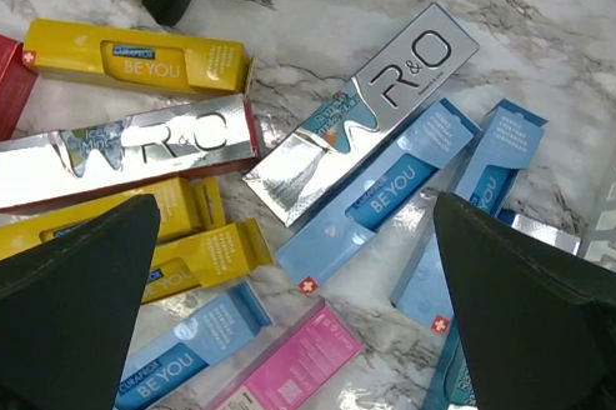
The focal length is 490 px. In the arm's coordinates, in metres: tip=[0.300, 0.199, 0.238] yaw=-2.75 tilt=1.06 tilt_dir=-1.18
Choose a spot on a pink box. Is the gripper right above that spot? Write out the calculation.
Pink box: at (319, 344)
Where the gripper would land: (305, 221)
Error right in the picture ~ 0.008 m
Error up in the picture ~ -0.080 m
Picture right, in the arm's axes = (cos(yaw), sin(yaw)) = (cos(-2.75), sin(-2.75)) = (-0.924, -0.382)
Picture up, in the arm's axes = (-sin(yaw), cos(yaw)) = (0.382, -0.924)
Move = error right * picture right + error up * picture up = 0.008 * (-0.924, -0.382) + (-0.080) * (0.382, -0.924) = (-0.038, 0.071) m
Goal = tip + move = (0.300, 0.199) + (-0.038, 0.071) = (0.262, 0.270) m
Distance to move = sqrt((-0.038)**2 + 0.071**2) = 0.081 m
Lined up (within 0.02 m)? 0.081 >= 0.02, so no
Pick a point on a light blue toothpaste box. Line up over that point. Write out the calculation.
Light blue toothpaste box: at (505, 146)
Where the gripper would land: (305, 221)
Error right in the picture ~ 0.139 m
Error up in the picture ~ 0.050 m
Picture right, in the arm's axes = (cos(yaw), sin(yaw)) = (cos(-2.75), sin(-2.75)) = (-0.924, -0.382)
Picture up, in the arm's axes = (-sin(yaw), cos(yaw)) = (0.382, -0.924)
Move = error right * picture right + error up * picture up = 0.139 * (-0.924, -0.382) + 0.050 * (0.382, -0.924) = (-0.109, -0.099) m
Goal = tip + move = (0.300, 0.199) + (-0.109, -0.099) = (0.191, 0.100) m
Distance to move = sqrt((-0.109)**2 + (-0.099)**2) = 0.147 m
Lined up already (within 0.02 m)? 0.147 >= 0.02, so no
